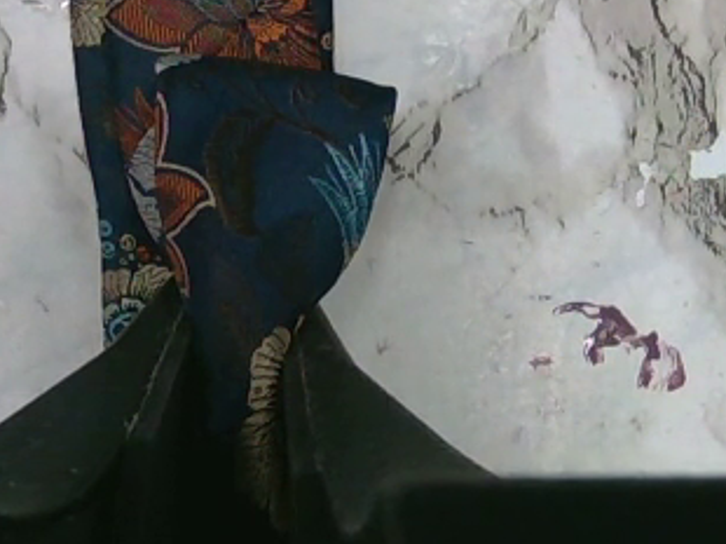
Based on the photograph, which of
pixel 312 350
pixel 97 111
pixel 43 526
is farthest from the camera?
pixel 97 111

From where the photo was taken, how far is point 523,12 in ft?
0.50

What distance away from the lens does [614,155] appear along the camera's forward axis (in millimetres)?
158

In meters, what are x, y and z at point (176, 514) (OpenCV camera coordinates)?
(-0.020, 0.025, 0.097)

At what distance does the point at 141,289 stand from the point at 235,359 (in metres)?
0.04

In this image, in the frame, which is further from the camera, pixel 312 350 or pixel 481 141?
pixel 481 141

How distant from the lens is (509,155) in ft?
0.51

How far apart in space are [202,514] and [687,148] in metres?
0.10

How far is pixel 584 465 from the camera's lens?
0.539 ft

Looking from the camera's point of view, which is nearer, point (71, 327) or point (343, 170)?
point (343, 170)

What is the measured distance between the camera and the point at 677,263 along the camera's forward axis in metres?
0.16

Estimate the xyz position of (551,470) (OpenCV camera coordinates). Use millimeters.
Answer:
(32, 34, 164)

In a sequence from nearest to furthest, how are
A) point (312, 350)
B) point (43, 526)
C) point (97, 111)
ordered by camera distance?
point (43, 526) < point (312, 350) < point (97, 111)

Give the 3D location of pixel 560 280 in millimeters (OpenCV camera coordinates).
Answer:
(33, 1, 159)

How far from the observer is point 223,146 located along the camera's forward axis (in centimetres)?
12.0

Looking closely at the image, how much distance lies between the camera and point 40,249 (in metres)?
0.15

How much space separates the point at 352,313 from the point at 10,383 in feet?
0.19

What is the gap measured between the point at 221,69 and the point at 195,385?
0.04m

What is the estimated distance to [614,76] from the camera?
15.6cm

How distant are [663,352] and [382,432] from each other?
91 millimetres

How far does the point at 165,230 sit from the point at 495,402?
68 millimetres

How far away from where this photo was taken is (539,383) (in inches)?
6.36
